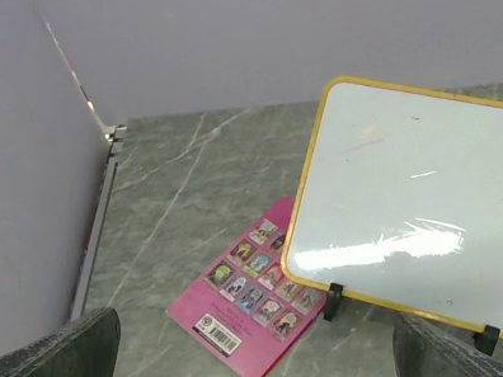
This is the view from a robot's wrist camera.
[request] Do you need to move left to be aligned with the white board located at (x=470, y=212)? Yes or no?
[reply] No.
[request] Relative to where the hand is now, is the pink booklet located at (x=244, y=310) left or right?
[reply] Left.
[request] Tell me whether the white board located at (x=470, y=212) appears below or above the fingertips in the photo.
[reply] Above.
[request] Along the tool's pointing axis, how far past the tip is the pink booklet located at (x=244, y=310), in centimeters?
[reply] 21.7 centimeters.
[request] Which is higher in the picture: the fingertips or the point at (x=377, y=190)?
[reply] The point at (x=377, y=190).
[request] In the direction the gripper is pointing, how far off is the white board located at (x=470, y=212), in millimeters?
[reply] 252 millimeters.
